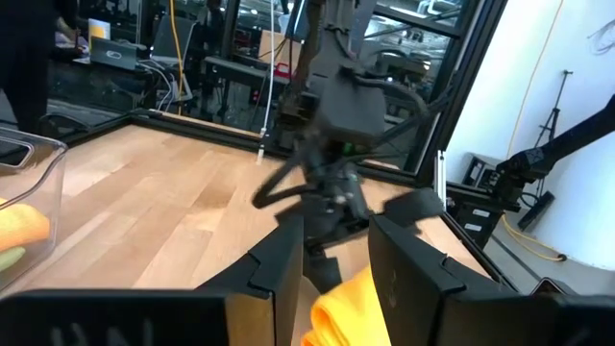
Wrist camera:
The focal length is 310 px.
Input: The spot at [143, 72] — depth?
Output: It's about 2.054 m away.
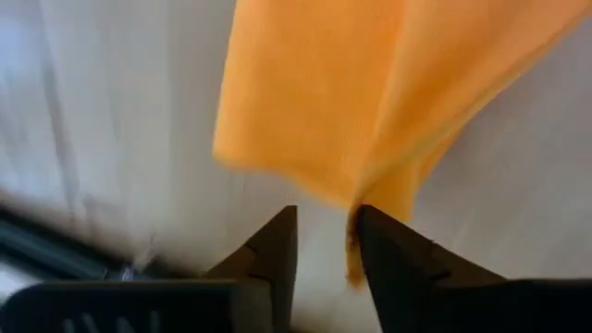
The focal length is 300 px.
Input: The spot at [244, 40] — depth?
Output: It's about 0.138 m away.
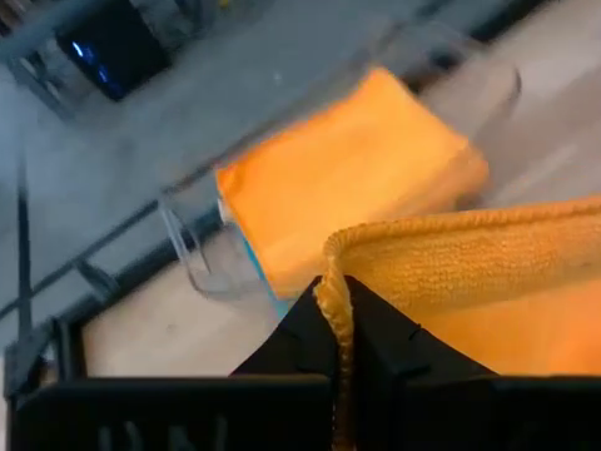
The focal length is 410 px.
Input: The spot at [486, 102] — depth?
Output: It's about 0.399 m away.
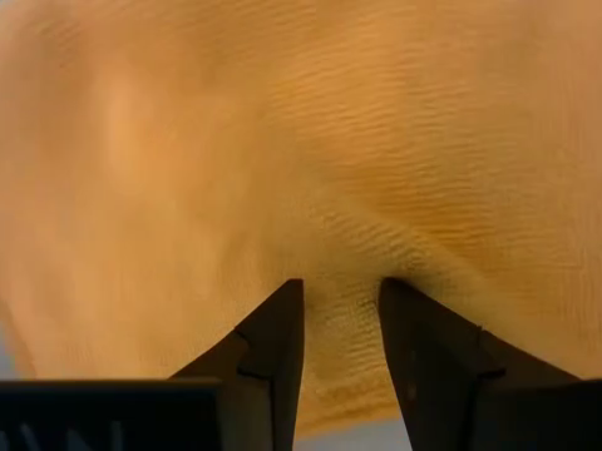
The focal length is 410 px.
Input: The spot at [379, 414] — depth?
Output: It's about 0.114 m away.
